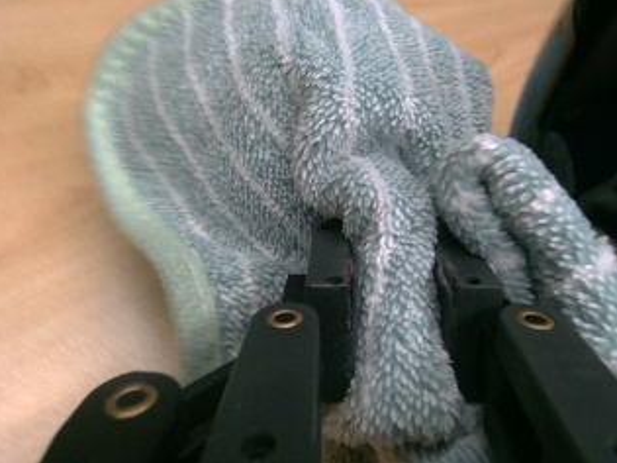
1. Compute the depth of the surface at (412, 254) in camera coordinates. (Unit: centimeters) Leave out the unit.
8.6
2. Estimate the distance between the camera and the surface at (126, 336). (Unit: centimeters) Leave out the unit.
12.8
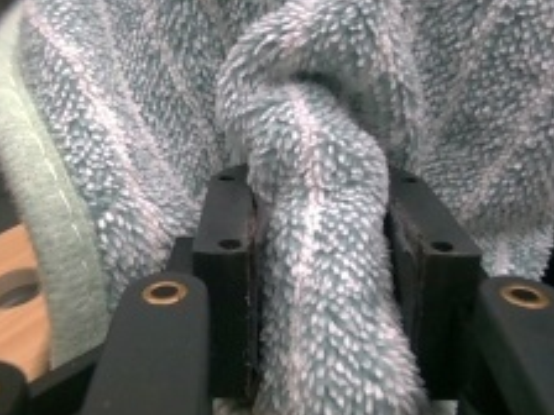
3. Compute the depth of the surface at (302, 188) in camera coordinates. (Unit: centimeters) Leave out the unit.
9.0
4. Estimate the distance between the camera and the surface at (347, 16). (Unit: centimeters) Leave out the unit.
9.1
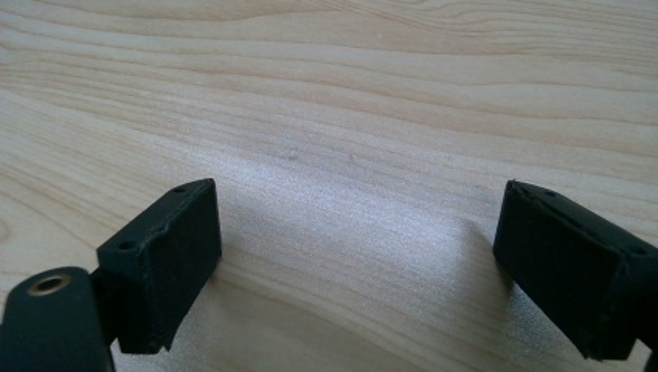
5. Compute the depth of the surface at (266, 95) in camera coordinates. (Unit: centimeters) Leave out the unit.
12.8
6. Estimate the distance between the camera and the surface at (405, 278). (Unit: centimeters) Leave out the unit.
9.7
